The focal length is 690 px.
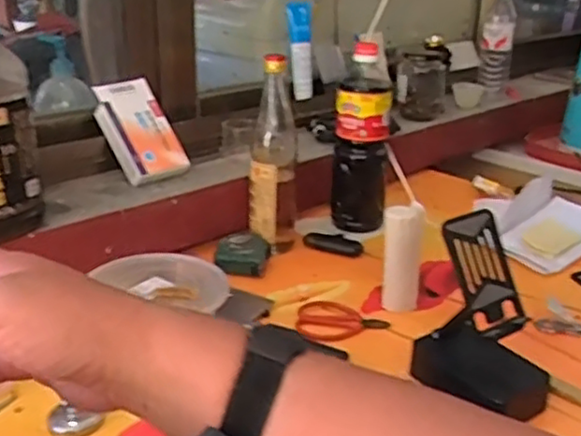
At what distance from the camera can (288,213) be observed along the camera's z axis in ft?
3.132

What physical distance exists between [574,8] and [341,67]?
39.76 inches

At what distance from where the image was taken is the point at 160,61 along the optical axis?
3.169 feet

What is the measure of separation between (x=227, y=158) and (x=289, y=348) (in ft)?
2.319

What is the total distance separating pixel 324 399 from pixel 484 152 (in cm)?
126.9

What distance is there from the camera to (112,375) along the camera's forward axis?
0.327 metres

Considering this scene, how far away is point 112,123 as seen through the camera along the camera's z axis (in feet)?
2.902

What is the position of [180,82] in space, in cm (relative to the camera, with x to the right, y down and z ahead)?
(-15.7, -19.3, 99.0)

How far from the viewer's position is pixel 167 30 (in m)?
0.952

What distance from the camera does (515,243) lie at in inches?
36.80

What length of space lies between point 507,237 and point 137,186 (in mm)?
502

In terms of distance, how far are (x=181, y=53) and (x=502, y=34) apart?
2.412 feet

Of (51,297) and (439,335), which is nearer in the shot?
(51,297)

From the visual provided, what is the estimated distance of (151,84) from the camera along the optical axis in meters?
0.972

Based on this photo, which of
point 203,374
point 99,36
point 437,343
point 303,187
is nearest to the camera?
point 203,374

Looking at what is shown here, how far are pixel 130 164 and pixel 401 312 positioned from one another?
384 millimetres

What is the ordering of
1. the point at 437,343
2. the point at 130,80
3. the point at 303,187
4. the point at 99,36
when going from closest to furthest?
1. the point at 437,343
2. the point at 130,80
3. the point at 303,187
4. the point at 99,36

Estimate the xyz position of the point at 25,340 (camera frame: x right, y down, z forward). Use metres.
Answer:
(-0.118, 0.055, 0.313)

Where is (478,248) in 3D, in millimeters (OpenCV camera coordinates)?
(175, 28, 635)

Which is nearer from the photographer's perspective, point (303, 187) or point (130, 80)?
point (130, 80)

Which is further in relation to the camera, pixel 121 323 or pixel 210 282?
pixel 210 282

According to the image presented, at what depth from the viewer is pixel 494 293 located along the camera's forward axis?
627 mm

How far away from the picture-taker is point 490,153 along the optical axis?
1.468 m
